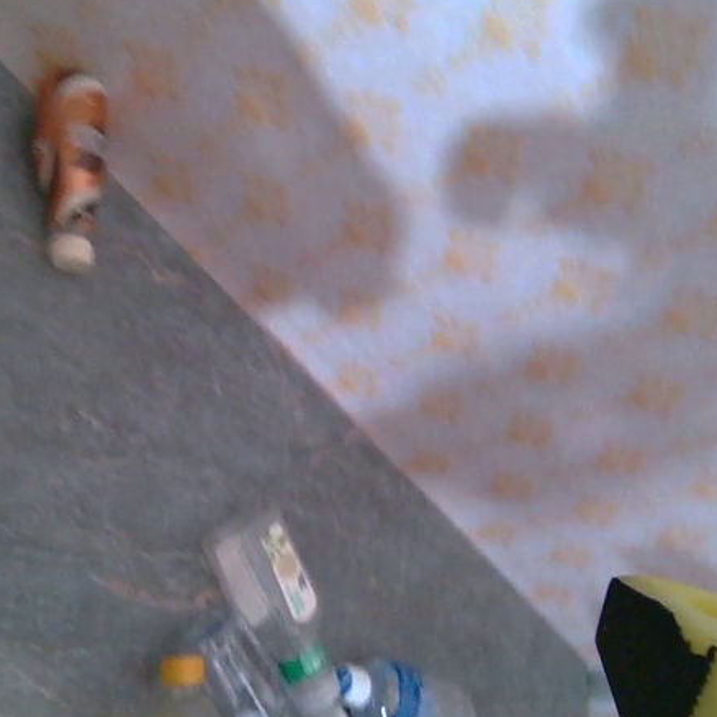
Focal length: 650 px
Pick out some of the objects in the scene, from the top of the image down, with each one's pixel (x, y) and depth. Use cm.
1. orange bottle: [69, 139]; 51.4 cm
2. clear plastic container: [256, 562]; 50.4 cm

